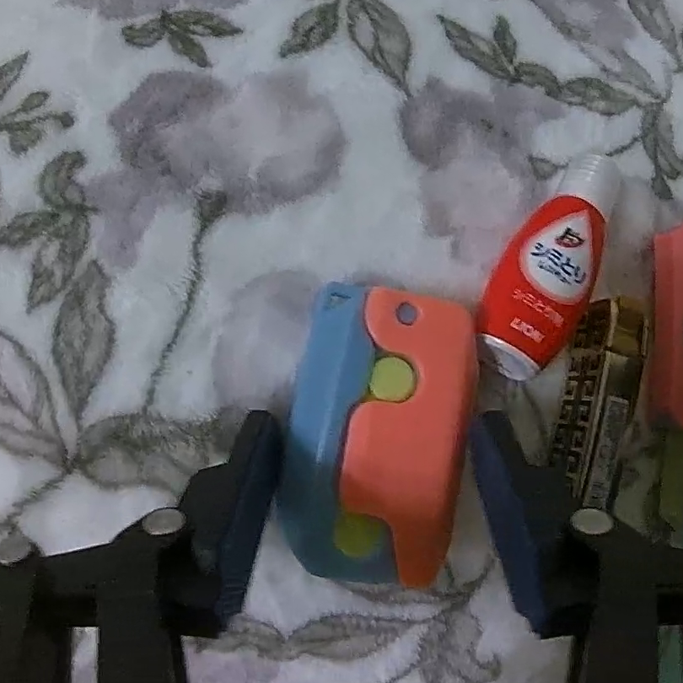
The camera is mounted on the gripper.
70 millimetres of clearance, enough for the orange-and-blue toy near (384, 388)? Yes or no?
yes
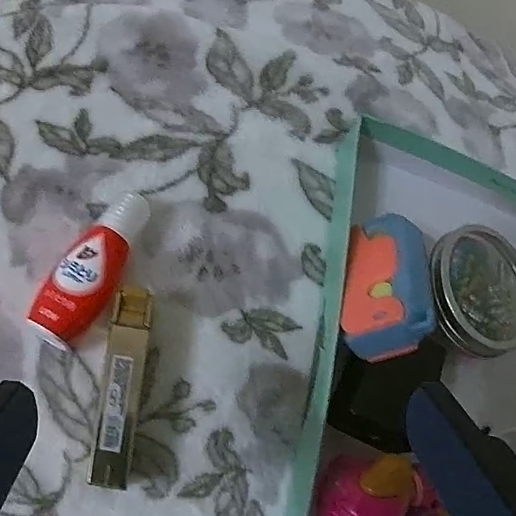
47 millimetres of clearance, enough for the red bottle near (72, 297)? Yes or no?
yes
